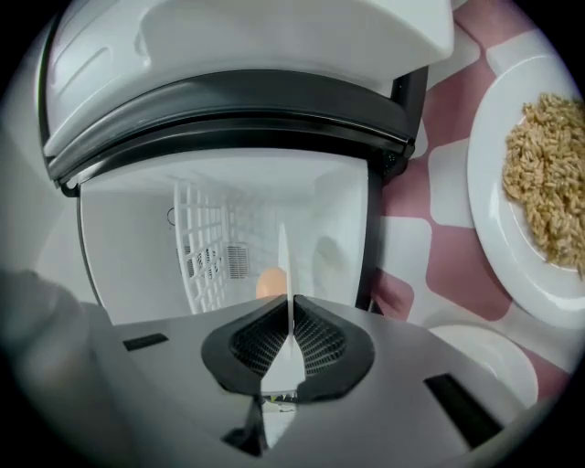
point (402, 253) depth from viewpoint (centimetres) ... 14
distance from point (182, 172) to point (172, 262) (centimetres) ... 31
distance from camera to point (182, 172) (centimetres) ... 13
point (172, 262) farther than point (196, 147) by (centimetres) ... 20
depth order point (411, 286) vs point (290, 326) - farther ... point (411, 286)
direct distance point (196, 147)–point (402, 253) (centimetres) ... 25
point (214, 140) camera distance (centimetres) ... 10
